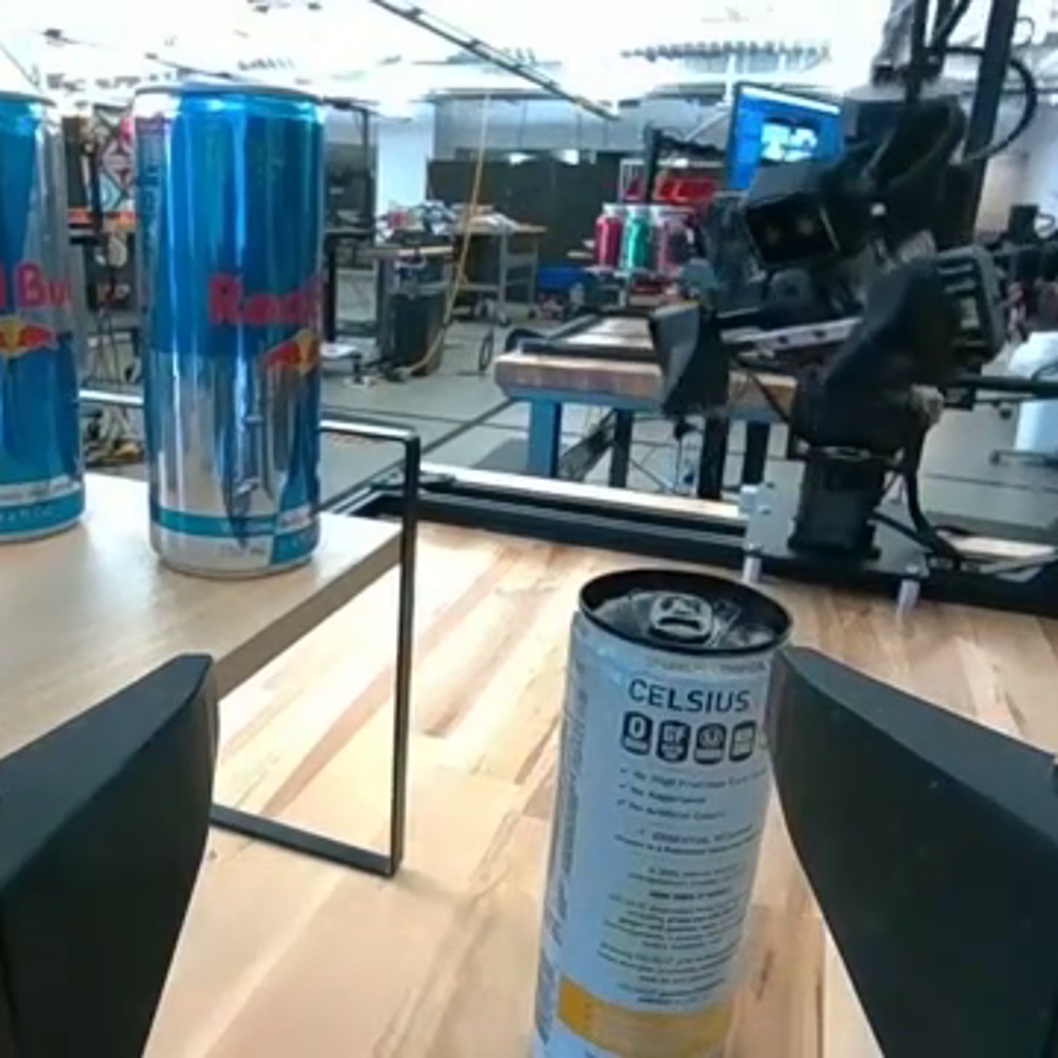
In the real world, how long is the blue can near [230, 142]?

13.4 cm

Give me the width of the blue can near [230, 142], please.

4.9 cm

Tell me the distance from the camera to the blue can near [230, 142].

24.8 cm

